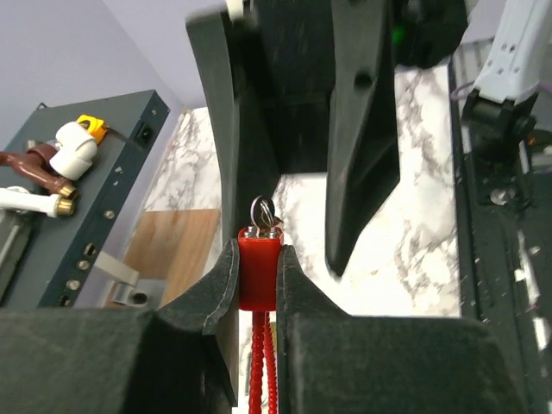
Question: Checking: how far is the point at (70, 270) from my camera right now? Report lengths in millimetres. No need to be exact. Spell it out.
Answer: Three hundred eighty millimetres

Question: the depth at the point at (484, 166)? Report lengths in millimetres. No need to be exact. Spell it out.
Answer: Five hundred sixty-six millimetres

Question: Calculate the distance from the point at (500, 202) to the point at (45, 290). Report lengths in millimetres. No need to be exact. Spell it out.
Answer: Six hundred thirty-one millimetres

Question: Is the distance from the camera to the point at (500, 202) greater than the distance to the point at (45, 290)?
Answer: Yes

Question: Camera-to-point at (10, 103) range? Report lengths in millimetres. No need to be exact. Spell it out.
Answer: Five hundred ninety-seven millimetres

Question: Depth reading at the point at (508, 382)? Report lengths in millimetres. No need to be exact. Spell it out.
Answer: Thirty millimetres

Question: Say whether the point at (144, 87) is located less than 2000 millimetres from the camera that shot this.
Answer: Yes

